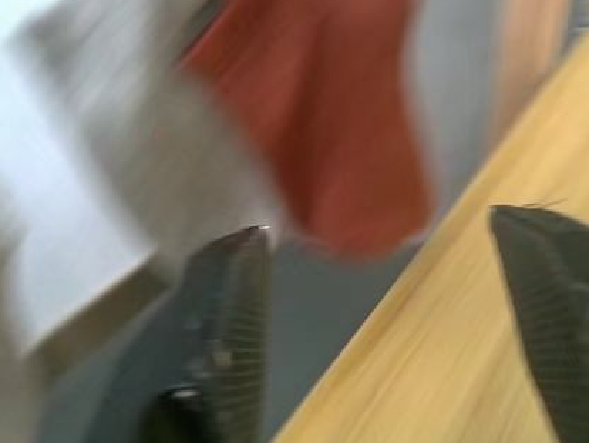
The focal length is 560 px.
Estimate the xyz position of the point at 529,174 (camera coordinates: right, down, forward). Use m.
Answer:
(0.153, -0.030, 0.350)

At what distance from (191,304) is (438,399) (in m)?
0.207

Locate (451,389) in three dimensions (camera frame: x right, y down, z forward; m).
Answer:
(0.073, 0.078, 0.256)

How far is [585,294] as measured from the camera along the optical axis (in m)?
0.071

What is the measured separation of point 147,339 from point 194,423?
1.2 centimetres

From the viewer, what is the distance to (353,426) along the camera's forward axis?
9.79 inches

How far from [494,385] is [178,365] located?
0.734 ft

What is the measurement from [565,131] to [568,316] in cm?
35.2

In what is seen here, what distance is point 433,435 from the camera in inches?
9.53

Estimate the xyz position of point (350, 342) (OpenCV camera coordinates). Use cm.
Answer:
(2.9, 6.0, 28.0)

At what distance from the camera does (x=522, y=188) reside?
342mm

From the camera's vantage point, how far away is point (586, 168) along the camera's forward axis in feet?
1.148

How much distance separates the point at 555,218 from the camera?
3.47 inches

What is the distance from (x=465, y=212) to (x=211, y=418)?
0.292 meters

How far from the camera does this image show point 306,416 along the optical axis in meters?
0.254

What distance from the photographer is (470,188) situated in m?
0.347

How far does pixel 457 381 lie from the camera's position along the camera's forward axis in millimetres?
259
